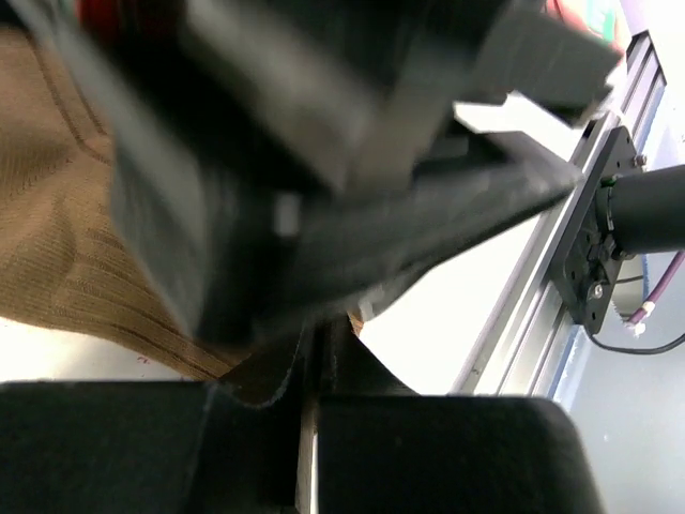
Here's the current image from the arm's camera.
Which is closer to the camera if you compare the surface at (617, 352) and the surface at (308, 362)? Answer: the surface at (308, 362)
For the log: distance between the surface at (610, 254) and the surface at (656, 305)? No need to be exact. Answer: 14 cm
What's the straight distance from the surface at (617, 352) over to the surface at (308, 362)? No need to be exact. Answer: 34 cm
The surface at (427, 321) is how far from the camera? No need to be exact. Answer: 21 cm
